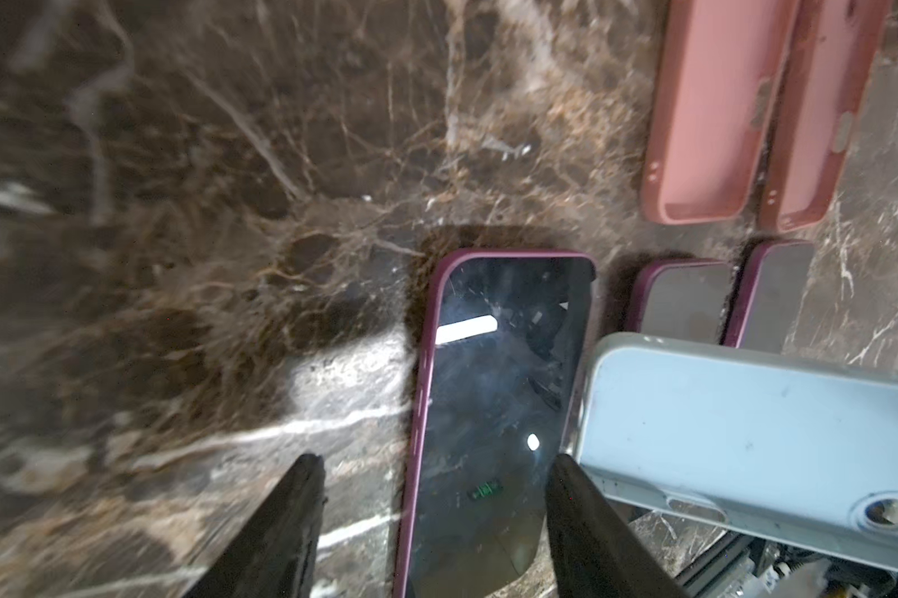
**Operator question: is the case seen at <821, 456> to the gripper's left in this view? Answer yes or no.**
No

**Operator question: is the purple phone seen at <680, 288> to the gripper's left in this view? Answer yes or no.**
No

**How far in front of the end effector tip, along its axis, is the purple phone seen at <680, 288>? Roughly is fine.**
9 cm forward.

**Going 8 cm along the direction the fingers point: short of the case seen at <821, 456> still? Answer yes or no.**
No

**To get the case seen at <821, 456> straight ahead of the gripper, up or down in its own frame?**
Down.

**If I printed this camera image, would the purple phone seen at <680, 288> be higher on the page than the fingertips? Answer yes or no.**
Yes.

